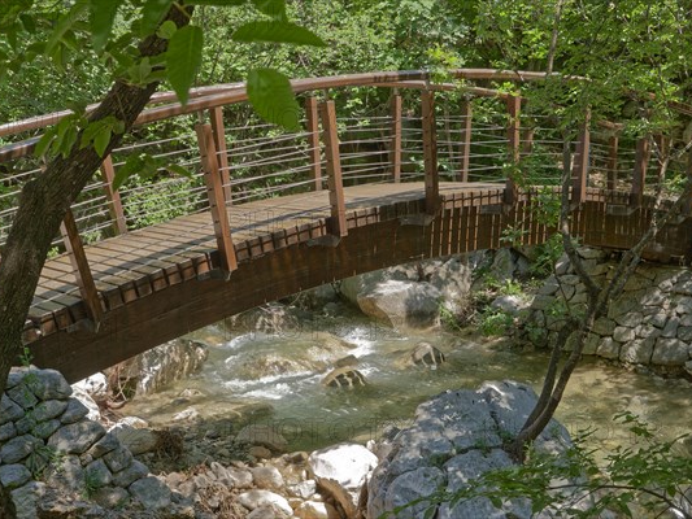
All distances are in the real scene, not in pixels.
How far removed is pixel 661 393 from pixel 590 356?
1319 mm

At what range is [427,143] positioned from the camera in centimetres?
604

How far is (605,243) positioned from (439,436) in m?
4.82

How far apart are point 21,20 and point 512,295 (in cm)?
1023

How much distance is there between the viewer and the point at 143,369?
8.28 m

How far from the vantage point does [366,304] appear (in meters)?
10.9

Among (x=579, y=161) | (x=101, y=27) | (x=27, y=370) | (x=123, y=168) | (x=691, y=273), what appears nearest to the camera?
(x=101, y=27)

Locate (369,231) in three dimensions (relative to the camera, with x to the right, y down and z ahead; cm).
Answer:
(19, -23, 606)

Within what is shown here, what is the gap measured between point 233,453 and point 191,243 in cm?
228

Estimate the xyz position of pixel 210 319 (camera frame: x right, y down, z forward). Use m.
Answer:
(-0.95, 0.42, 5.16)

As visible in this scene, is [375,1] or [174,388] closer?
[174,388]

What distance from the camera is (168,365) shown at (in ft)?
27.9

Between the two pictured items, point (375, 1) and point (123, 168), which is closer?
point (123, 168)

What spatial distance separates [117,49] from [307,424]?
21.0ft

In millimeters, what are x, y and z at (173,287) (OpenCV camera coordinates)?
(-1148, 186, 4904)

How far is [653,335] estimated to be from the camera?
9243 millimetres

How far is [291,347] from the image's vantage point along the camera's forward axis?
31.5ft

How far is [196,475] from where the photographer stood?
590 cm

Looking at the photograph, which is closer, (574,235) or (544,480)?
(544,480)

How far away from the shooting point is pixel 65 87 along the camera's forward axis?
9451 millimetres

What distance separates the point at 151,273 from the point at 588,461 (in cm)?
297

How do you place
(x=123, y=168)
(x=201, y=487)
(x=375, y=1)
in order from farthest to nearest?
1. (x=375, y=1)
2. (x=201, y=487)
3. (x=123, y=168)

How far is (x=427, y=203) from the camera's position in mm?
6256
